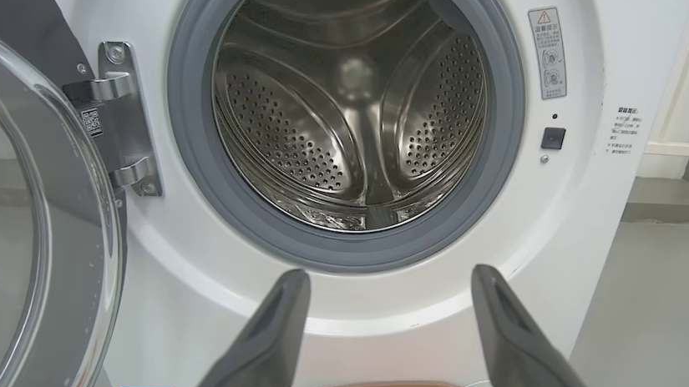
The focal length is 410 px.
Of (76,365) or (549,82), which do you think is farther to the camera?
(549,82)

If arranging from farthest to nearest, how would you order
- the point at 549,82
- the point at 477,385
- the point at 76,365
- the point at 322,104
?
the point at 322,104 → the point at 477,385 → the point at 549,82 → the point at 76,365

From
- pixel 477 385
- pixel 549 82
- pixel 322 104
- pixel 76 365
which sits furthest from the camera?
pixel 322 104

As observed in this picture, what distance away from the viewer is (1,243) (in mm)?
277

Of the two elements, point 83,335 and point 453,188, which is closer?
point 83,335

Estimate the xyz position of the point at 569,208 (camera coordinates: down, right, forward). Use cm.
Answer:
(1.5, 23.8, 40.4)

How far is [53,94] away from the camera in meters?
0.228

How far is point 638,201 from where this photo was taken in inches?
47.99

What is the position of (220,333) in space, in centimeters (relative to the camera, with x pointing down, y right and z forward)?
(16.2, -14.0, 47.8)

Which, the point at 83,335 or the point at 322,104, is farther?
the point at 322,104

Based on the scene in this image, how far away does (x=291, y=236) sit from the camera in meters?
0.458

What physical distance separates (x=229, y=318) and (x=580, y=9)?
18.42 inches

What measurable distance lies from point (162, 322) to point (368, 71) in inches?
19.51

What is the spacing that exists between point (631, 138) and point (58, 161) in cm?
46.5

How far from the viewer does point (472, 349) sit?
480mm

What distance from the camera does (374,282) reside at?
467mm

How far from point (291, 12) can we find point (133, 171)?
0.409 m

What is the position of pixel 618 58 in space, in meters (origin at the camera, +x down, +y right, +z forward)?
(-0.124, 0.248, 0.349)

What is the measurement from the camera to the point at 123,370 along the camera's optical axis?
506 mm

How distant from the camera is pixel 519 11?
1.162ft

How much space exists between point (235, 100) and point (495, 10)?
0.512 m

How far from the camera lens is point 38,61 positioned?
0.303m

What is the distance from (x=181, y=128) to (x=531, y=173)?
1.131ft
